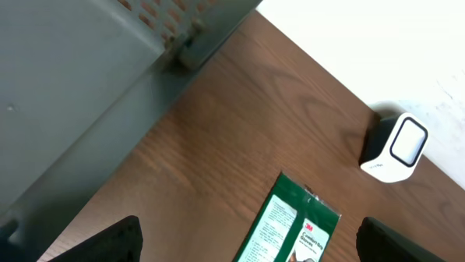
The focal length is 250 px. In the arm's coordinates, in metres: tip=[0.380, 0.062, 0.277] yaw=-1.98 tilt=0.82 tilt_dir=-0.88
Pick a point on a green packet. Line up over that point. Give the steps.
Green packet: at (286, 241)
Spot straight below the gripper: (157, 212)
Error right in the image ≈ 0.197 m
Error up in the image ≈ -0.044 m
Image right, in the arm's axes = (cos(yaw), sin(yaw)) = (cos(-1.98), sin(-1.98)) = (-0.398, -0.917)
Image up, in the arm's axes = (-sin(yaw), cos(yaw)) = (0.917, -0.398)
Move = error right · image right + error up · image up = 0.197 · (-0.398, -0.917) + (-0.044) · (0.917, -0.398) = (-0.119, -0.163) m
New position = tip + move = (0.380, 0.062) + (-0.119, -0.163) = (0.261, -0.101) m
Distance to move = √((-0.119)² + (-0.163)²) = 0.202 m
Already lined up (within 0.02 m)? 0.202 ≥ 0.02, so no
